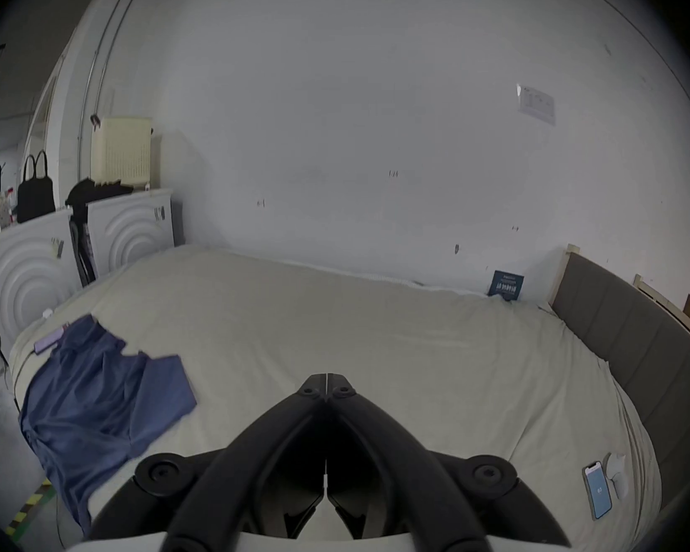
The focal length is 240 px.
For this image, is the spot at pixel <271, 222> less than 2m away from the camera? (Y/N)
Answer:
Y
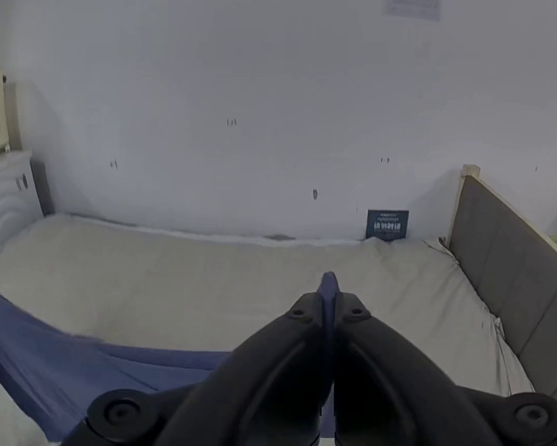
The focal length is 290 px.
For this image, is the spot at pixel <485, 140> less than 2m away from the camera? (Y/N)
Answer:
Y
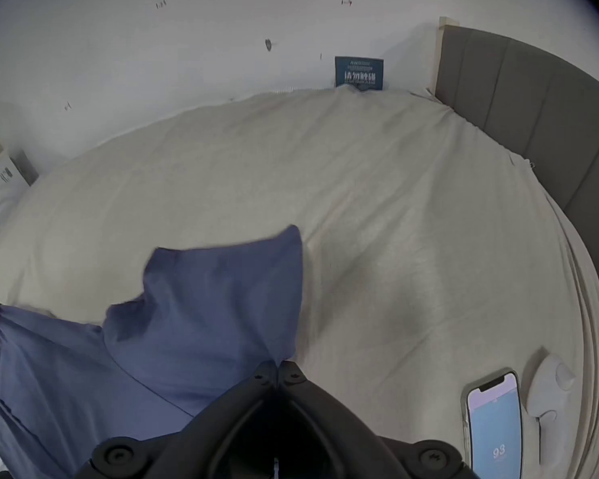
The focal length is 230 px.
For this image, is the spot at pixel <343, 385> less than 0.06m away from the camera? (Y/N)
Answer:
N
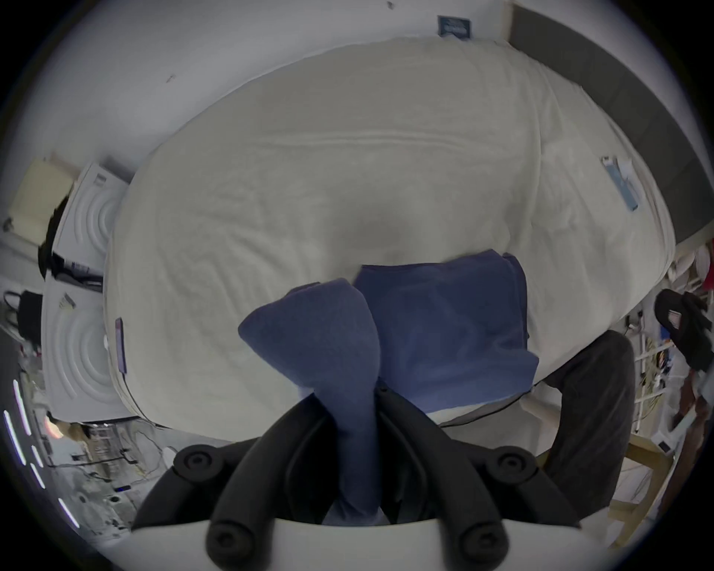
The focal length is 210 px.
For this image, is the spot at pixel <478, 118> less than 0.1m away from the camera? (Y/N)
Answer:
N
